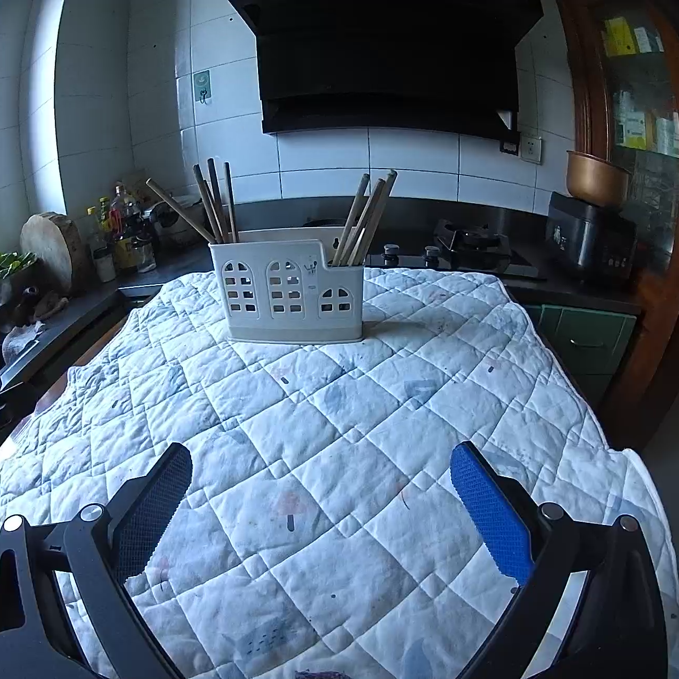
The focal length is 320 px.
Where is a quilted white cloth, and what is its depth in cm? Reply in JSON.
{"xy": [320, 540], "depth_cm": 20.8}
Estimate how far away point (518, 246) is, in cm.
90.6
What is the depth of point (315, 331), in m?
0.422
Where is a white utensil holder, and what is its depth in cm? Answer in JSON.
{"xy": [280, 291], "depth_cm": 39.1}
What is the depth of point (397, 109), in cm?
79.8
